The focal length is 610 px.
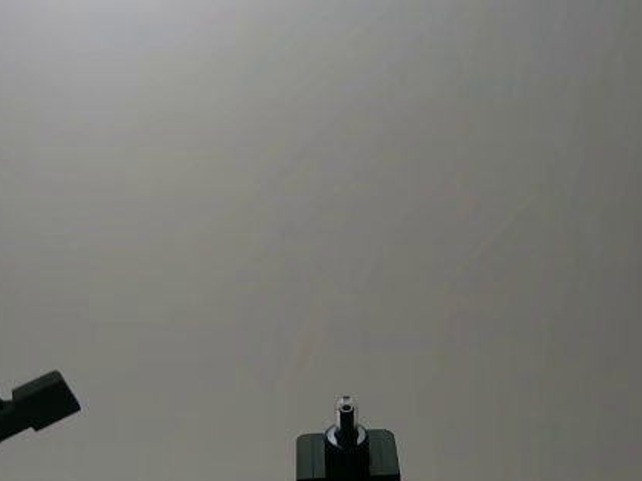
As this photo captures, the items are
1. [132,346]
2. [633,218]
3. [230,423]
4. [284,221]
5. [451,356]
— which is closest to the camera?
[633,218]

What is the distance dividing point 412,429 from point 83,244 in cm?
39.2

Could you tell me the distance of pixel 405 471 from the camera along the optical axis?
0.511 meters

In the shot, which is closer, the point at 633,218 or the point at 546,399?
the point at 633,218

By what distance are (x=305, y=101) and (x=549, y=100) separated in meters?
0.201

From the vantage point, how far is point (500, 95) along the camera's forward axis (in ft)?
1.523

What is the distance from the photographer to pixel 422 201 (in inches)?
19.43

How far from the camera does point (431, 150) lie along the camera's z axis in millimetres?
489

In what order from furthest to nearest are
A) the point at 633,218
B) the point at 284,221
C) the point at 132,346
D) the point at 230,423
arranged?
the point at 132,346, the point at 230,423, the point at 284,221, the point at 633,218

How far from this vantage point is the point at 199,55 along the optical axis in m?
0.573

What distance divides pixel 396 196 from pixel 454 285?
0.287 feet

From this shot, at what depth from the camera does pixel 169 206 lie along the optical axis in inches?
23.51

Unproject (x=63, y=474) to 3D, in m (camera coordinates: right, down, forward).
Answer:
(-0.295, 0.268, 0.680)

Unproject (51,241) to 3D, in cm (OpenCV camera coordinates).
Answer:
(-29.5, 0.1, 66.4)

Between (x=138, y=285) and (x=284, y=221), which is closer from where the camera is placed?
(x=284, y=221)

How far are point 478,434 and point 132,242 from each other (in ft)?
1.252

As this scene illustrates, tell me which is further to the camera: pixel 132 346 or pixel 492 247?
pixel 132 346

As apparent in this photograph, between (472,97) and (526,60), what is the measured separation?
46 mm

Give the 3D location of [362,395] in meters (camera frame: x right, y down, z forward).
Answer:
(0.036, 0.137, 0.524)

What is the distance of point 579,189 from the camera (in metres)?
0.444

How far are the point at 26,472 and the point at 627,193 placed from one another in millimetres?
705

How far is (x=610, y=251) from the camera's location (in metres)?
0.437

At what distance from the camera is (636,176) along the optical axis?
1.403 ft
